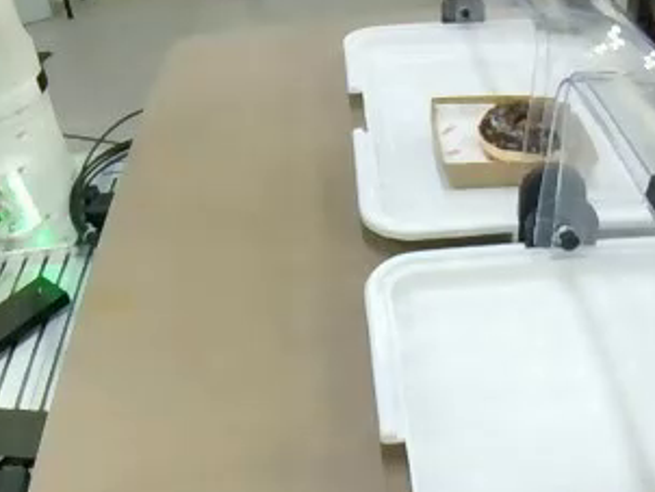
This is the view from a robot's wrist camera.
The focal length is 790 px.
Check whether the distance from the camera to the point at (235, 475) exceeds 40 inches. no
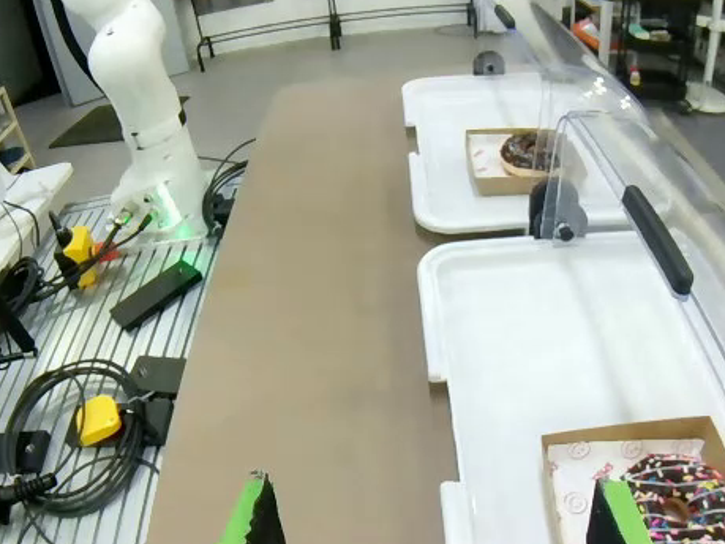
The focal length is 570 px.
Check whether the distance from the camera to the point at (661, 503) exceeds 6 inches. yes
